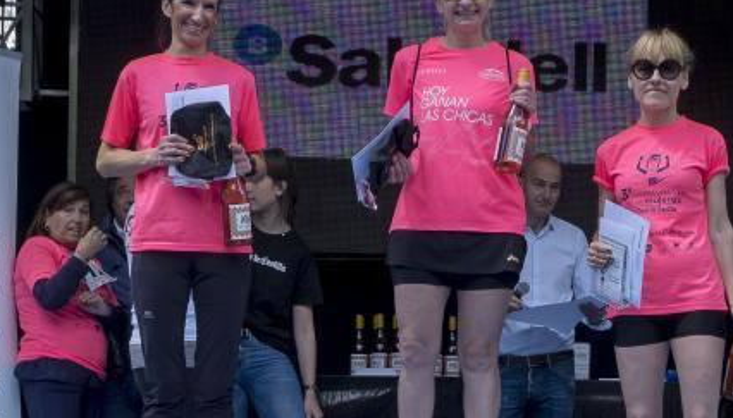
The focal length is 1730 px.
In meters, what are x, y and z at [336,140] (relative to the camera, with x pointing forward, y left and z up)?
(8.00, 0.14, 0.32)

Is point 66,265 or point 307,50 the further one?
point 307,50

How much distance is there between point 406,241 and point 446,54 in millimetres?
519

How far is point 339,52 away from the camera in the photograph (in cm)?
802

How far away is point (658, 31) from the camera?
4.96 meters

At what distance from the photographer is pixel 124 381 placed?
252 inches

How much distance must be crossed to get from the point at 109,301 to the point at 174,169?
76.5 inches

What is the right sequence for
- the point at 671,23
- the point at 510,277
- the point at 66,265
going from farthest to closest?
the point at 671,23, the point at 66,265, the point at 510,277

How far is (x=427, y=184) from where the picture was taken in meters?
4.54

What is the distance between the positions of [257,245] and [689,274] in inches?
78.3

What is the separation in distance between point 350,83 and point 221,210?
11.6 feet

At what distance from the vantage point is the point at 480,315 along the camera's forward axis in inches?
180

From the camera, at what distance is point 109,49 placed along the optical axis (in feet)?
25.9

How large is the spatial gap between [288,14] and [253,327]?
7.19 feet

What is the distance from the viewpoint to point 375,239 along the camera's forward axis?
7942 mm

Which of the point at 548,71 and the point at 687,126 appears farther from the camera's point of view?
the point at 548,71

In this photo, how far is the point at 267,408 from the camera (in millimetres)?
6233

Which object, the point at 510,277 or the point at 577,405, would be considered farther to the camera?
the point at 577,405

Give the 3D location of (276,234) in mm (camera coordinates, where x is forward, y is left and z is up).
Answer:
(6267, 325, -94)

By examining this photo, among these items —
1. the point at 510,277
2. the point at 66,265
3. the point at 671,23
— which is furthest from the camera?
the point at 671,23

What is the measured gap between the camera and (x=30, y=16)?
26.2 feet

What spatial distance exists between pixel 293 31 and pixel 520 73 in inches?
140

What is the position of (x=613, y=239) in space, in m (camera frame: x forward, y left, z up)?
(4.67, -0.67, -0.08)
